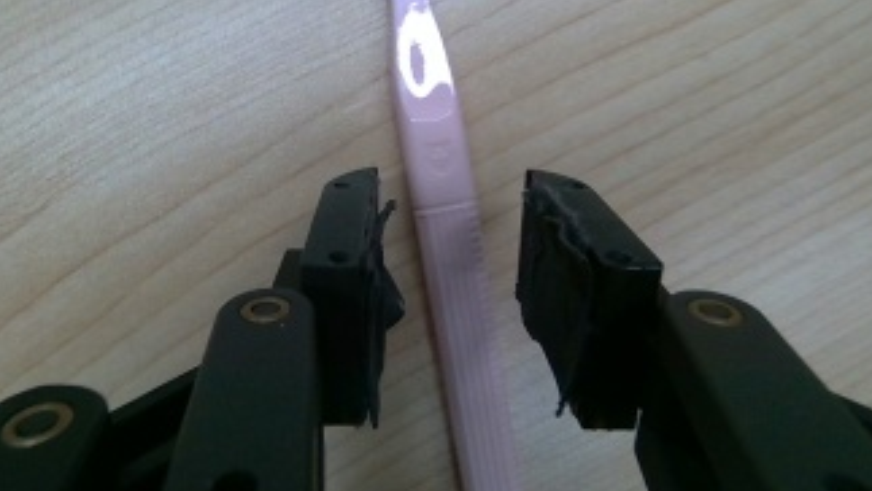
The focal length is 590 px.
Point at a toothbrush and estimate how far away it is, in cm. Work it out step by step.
Pixel: (430, 133)
Edge pixels: (416, 215), (477, 205)
Size in pixels = sqrt((477 - 416)^2 + (215 - 205)^2) = 62 px
Real size: about 1.3 cm
Depth = focal length * real size / size in pixels = 590 * 1.3 / 62 = 12.4 cm
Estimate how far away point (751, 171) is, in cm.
12.5
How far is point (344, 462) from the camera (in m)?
0.126
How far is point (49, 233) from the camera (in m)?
0.116
